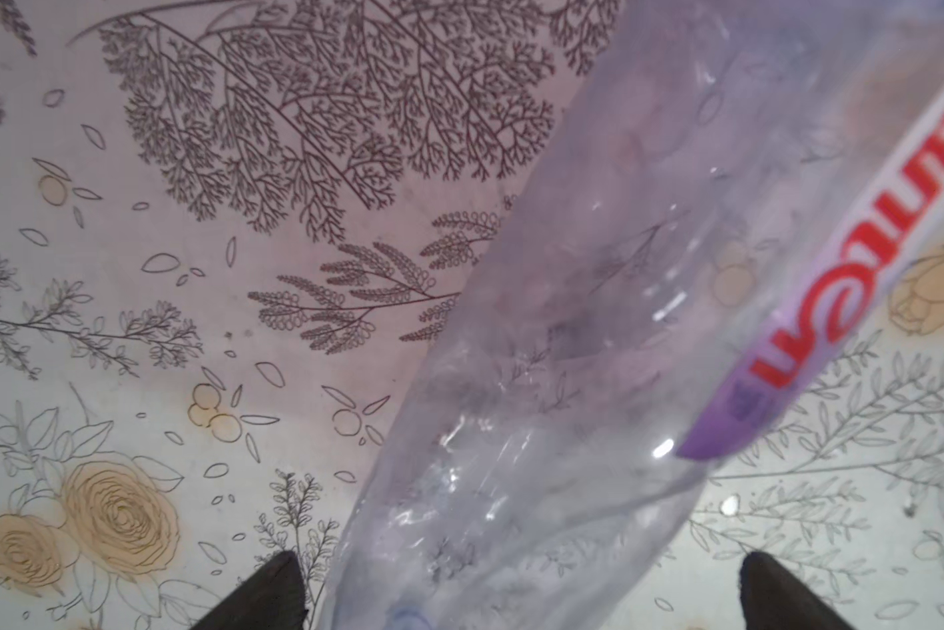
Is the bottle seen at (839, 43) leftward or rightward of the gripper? I'd say right.
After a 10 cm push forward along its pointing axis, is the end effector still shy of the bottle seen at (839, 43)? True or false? False
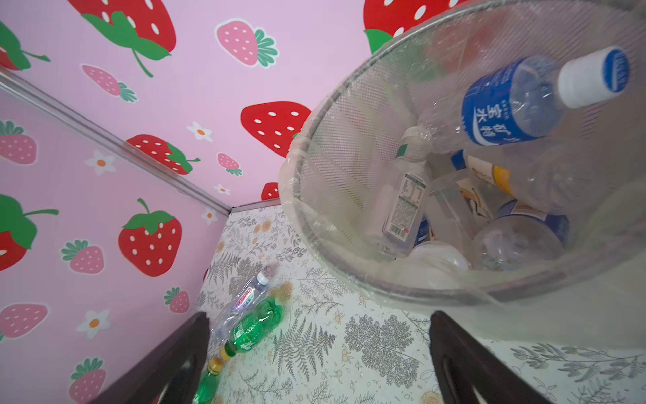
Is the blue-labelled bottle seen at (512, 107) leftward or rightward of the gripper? I'd say right.
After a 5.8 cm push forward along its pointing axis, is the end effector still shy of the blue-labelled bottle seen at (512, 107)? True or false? True
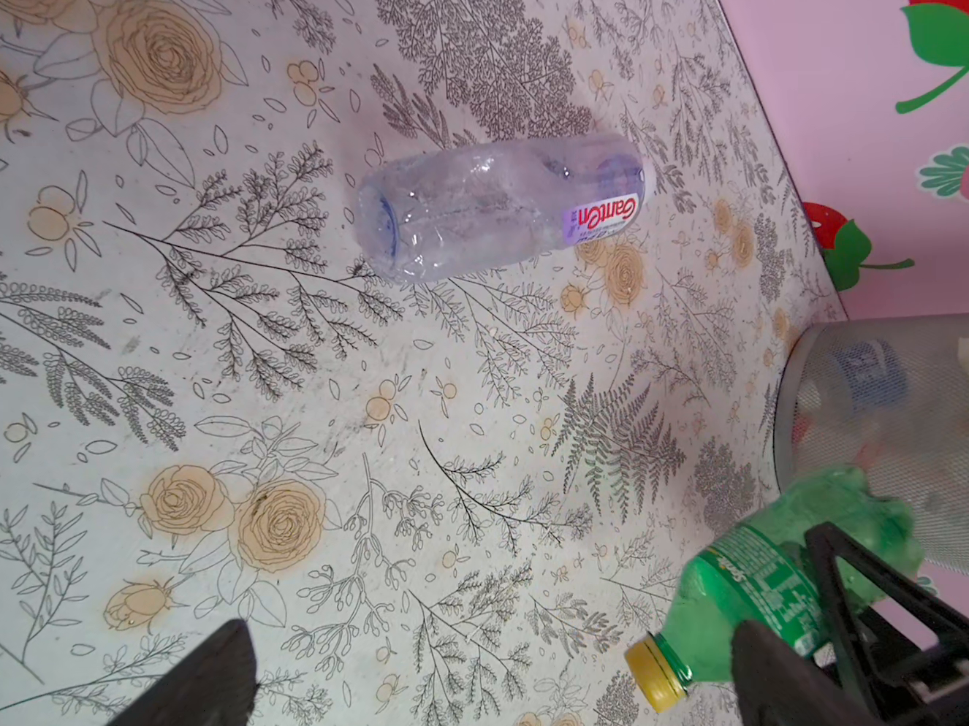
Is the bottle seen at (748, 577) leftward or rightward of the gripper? I'd say right.
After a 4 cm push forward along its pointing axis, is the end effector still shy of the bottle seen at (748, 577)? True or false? True
